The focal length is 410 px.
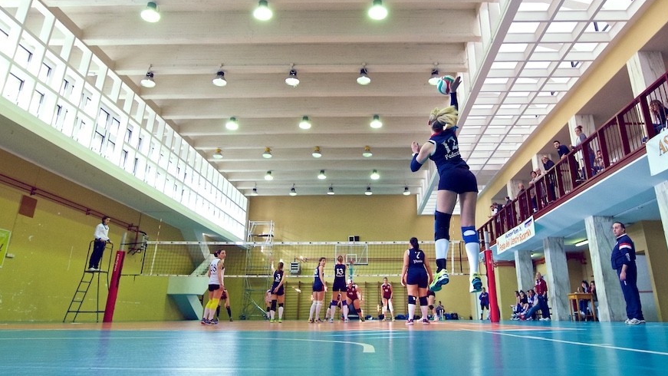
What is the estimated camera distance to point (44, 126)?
10063mm

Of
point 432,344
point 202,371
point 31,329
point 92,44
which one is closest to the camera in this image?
point 202,371

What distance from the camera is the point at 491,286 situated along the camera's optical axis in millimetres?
9572

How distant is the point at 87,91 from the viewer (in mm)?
12273

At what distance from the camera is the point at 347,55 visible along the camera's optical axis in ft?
38.9

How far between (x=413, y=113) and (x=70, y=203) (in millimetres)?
11619

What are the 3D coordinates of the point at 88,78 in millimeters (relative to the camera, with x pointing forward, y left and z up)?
(12577, 7350, 3273)

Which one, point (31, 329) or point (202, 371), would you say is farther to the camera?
point (31, 329)

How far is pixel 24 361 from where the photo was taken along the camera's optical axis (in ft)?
6.38

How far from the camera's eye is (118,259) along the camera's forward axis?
9758 millimetres

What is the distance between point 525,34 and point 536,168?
7.82 m

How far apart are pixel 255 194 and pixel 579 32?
1875cm

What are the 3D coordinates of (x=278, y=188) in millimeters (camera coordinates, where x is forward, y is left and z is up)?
(23792, 3224, -37)

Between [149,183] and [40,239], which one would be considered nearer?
[40,239]

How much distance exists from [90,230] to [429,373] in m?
15.0

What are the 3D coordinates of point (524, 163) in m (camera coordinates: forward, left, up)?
(16.96, -8.12, 1.02)

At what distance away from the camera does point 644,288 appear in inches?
482

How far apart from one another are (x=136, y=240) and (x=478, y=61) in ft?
45.3

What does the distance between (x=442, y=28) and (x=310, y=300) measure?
52.6ft

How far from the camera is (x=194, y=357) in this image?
7.10 ft

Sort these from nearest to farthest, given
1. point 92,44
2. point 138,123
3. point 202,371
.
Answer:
point 202,371
point 92,44
point 138,123

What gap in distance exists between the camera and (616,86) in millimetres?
11122

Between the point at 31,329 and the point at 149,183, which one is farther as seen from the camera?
the point at 149,183
